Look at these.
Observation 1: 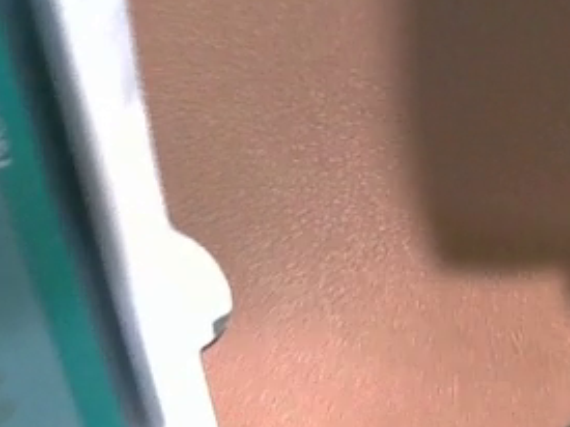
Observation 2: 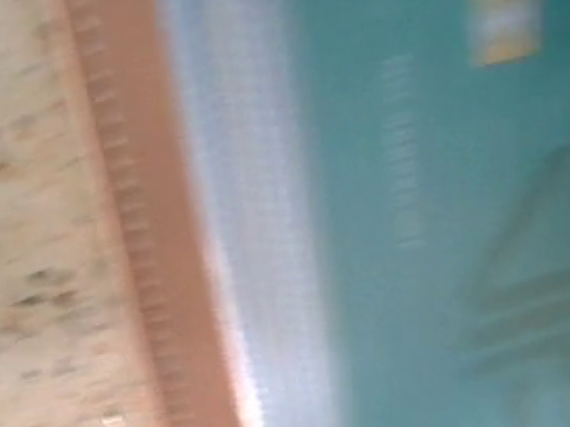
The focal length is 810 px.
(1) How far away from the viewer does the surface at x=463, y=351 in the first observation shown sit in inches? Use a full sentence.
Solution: From the lens, the surface at x=463, y=351 in the first observation shown is about 5.1 inches away.
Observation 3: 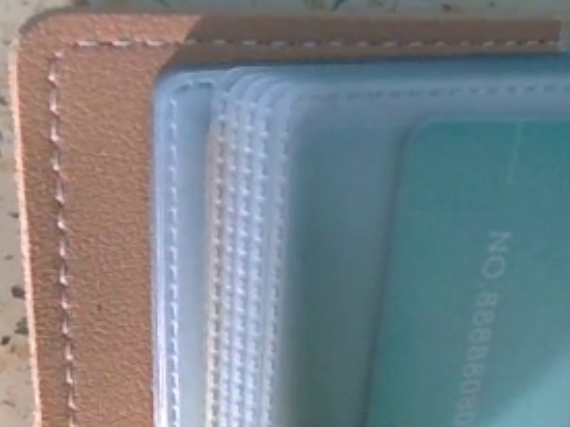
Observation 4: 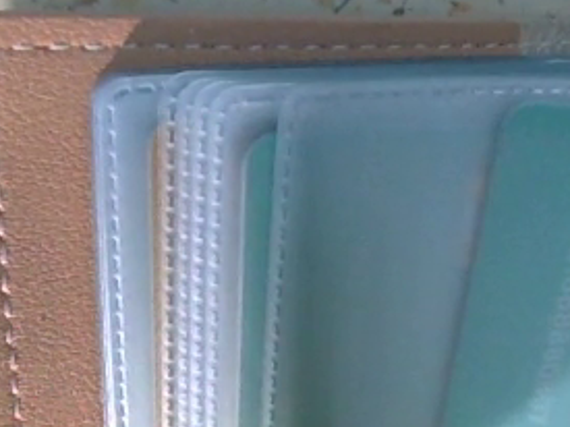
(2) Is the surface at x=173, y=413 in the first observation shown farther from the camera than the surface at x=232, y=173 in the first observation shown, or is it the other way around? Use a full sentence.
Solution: Of the pair the surface at x=173, y=413 in the first observation shown and the surface at x=232, y=173 in the first observation shown, the one farther out is the surface at x=173, y=413 in the first observation shown.
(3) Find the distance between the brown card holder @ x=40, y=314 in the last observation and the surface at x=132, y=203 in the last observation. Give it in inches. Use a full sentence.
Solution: From the brown card holder @ x=40, y=314 in the last observation to the surface at x=132, y=203 in the last observation it is 0.6 inches.
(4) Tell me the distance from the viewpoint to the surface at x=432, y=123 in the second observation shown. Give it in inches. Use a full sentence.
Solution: From the lens, the surface at x=432, y=123 in the second observation shown is about 4.1 inches away.
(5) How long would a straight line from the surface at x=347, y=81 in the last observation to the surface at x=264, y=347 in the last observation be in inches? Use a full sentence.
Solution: In the real scene, the surface at x=347, y=81 in the last observation and the surface at x=264, y=347 in the last observation are separated by 1.1 inches, point to point.
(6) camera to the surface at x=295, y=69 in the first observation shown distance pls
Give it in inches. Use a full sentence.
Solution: The estimated depth of the surface at x=295, y=69 in the first observation shown from the camera is 4.6 inches.
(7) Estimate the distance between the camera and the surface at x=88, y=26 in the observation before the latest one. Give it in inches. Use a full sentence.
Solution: The estimated depth of the surface at x=88, y=26 in the observation before the latest one from the camera is 3.1 inches.
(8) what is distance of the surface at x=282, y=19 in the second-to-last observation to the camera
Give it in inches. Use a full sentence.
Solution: The distance between the lens and the surface at x=282, y=19 in the second-to-last observation is 3.3 inches.
